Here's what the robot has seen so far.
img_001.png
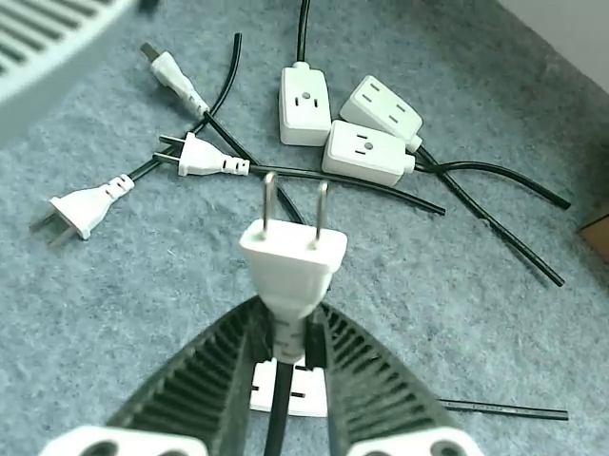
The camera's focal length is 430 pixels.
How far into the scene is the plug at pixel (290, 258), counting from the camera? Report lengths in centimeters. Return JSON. {"answer_cm": 9.6}
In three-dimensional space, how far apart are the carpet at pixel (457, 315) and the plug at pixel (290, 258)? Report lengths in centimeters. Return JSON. {"answer_cm": 18.5}
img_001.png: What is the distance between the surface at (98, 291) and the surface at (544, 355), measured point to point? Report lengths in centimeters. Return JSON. {"answer_cm": 25.1}
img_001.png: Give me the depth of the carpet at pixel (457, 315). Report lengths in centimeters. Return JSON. {"answer_cm": 25.2}
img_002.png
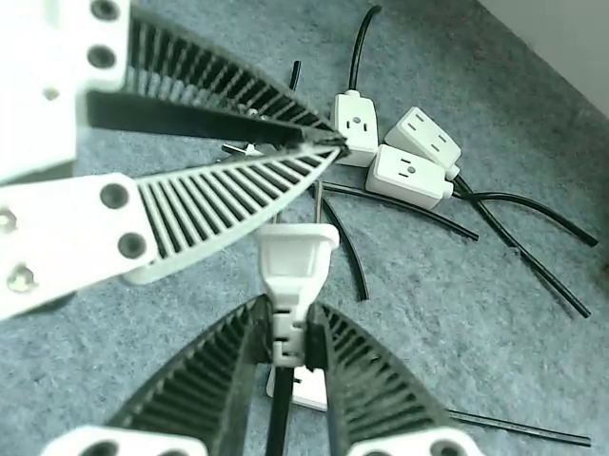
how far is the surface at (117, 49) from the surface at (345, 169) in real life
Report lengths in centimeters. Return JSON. {"answer_cm": 21.1}
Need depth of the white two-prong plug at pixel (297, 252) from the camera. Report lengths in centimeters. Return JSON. {"answer_cm": 11.8}
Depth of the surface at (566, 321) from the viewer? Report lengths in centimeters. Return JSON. {"answer_cm": 28.3}
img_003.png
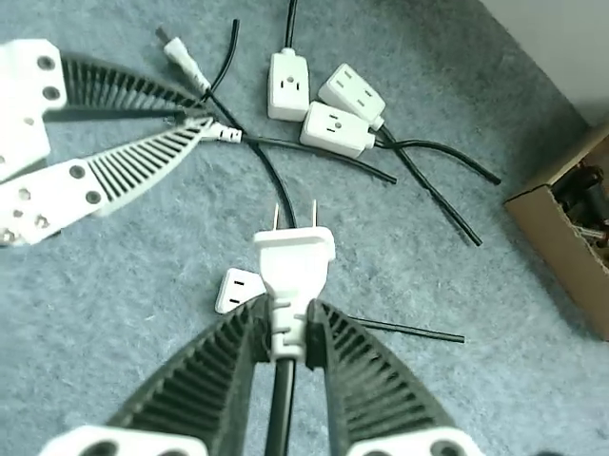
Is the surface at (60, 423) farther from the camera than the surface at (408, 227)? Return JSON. {"answer": false}
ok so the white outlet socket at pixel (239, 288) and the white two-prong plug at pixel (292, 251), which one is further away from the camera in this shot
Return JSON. {"answer": "white outlet socket"}
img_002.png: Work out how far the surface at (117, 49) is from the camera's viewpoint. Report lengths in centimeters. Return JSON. {"answer_cm": 8.9}
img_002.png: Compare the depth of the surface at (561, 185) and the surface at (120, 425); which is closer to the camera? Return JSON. {"answer": "surface at (120, 425)"}
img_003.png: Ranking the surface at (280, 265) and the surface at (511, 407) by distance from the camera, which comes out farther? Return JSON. {"answer": "surface at (511, 407)"}
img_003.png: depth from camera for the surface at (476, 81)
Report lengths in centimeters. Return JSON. {"answer_cm": 40.5}
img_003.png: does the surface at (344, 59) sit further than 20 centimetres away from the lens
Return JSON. {"answer": true}
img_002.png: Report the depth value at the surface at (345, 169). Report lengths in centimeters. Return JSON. {"answer_cm": 29.1}
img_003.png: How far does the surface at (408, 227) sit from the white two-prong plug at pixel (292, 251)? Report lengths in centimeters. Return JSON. {"answer_cm": 23.8}
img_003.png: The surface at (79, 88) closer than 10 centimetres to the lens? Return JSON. {"answer": false}
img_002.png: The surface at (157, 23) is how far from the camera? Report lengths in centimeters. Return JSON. {"answer_cm": 9.7}
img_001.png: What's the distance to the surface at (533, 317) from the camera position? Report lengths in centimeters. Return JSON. {"answer_cm": 26.5}
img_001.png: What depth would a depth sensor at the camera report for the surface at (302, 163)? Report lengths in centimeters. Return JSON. {"answer_cm": 26.8}
